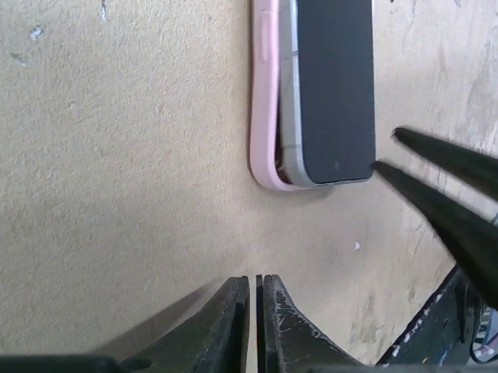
Is the gap between the fingertips and the pink case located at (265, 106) smaller than 6in?
Yes.

How far do I shift left or right to line up with the phone located at (327, 10)? Report lengths in inches.
1.1 to the right

Determine the axial distance between the fingertips and the phone located at (327, 10). Report lengths in inches. Number only.
3.6

